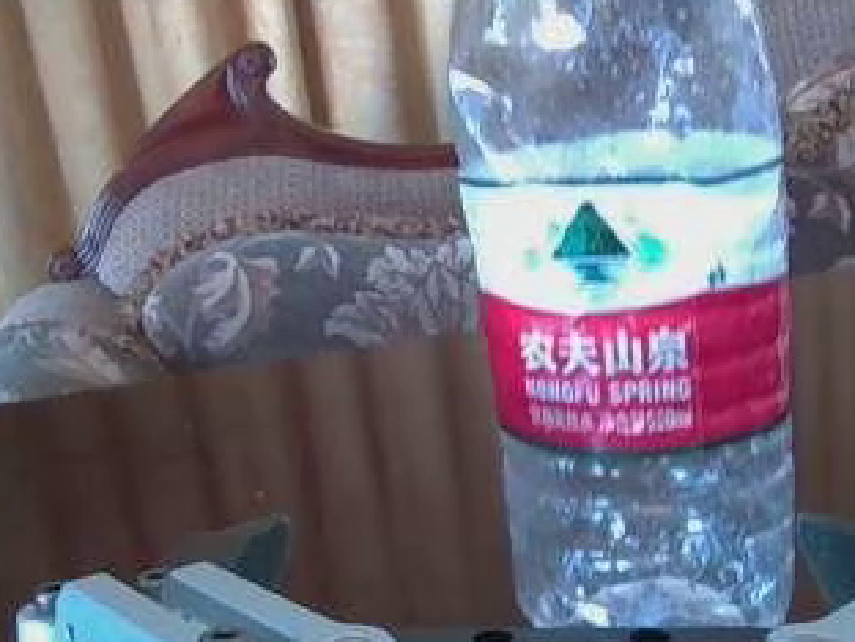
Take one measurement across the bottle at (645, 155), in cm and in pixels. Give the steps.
Actual size ≈ 6.5 cm
Endpoints: (460, 172), (779, 143)
Apparent size = √((779 - 460)² + (172 - 143)²) = 320 px
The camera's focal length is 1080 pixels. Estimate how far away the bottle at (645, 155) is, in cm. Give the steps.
Depth = focal length × actual size / apparent size = 1080 × 6.5 / 320 = 21.9 cm
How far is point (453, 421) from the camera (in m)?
0.408
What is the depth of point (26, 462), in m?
0.420
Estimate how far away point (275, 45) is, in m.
2.085
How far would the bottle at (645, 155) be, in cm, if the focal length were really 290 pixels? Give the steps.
Depth = focal length × actual size / apparent size = 290 × 6.5 / 320 = 5.9 cm
